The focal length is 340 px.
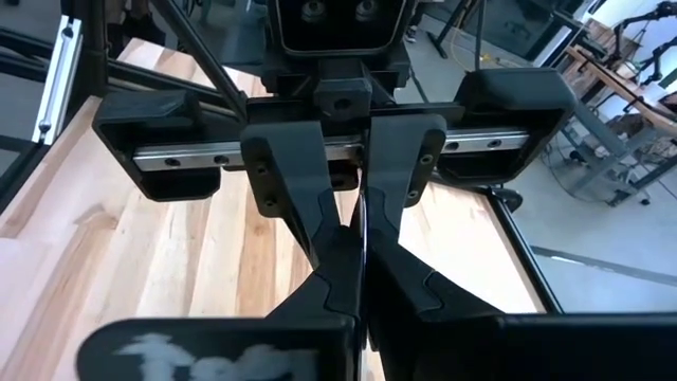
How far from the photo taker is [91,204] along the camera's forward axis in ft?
1.215

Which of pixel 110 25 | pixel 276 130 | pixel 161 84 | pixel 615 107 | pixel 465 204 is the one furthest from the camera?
pixel 615 107

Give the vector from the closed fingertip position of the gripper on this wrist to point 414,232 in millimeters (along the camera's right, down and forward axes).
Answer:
(114, 51, 445)

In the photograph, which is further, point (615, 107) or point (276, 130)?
point (615, 107)

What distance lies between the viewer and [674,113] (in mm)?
2789

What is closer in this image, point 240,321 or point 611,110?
point 240,321

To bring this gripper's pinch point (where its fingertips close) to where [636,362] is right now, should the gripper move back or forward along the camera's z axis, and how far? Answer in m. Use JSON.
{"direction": "back", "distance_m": 0.072}

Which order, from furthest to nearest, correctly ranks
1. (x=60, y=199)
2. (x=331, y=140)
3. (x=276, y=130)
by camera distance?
(x=60, y=199)
(x=331, y=140)
(x=276, y=130)

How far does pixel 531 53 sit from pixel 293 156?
571.7 centimetres

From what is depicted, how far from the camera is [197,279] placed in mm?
364

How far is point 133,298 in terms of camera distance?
0.326 meters

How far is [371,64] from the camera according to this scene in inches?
5.45

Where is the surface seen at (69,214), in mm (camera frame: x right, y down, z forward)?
(-278, 27, 354)

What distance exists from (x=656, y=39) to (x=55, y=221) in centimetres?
457.0

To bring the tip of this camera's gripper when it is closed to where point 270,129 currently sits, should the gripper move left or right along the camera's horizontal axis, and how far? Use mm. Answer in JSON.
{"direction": "left", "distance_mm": 33}

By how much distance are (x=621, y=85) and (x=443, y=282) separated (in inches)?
148.54

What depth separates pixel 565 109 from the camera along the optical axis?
0.133 m

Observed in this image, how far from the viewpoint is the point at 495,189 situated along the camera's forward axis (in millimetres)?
710

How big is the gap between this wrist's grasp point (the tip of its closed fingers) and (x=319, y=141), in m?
0.039

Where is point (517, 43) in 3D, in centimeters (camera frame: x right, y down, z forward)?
(253.6, -202.7, 477.5)

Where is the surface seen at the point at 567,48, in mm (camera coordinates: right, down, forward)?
(2295, -1397, 3383)

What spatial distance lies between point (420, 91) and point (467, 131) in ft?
10.836

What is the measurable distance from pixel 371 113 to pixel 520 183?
3100 millimetres

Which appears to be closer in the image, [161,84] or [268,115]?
[268,115]

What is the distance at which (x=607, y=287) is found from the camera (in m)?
2.296

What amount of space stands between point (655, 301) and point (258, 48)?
128.11 inches

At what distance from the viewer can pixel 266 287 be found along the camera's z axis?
1.279ft
